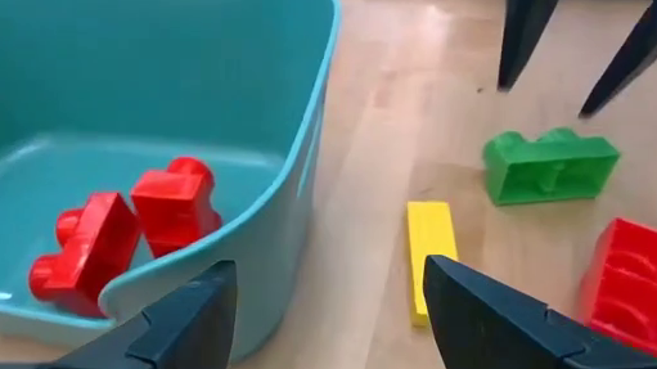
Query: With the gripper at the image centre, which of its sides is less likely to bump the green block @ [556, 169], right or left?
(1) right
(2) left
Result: (2) left
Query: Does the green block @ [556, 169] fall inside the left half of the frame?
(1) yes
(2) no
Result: (2) no
